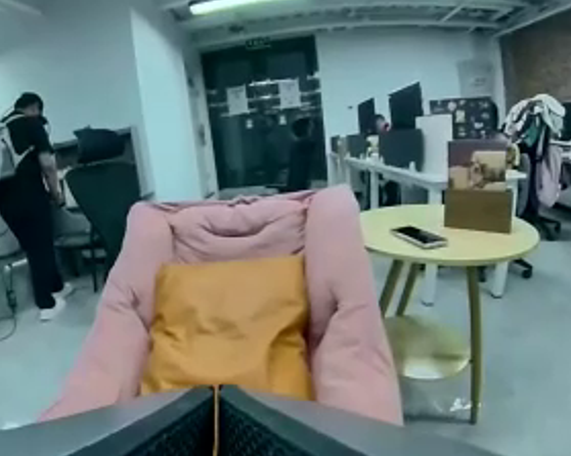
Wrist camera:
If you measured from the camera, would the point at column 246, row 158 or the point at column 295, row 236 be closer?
the point at column 295, row 236
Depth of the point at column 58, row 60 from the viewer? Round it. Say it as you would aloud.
two hundred seventeen centimetres
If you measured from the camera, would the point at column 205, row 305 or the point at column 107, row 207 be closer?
the point at column 205, row 305
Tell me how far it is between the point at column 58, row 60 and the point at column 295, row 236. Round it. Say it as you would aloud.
two hundred ninety-five centimetres
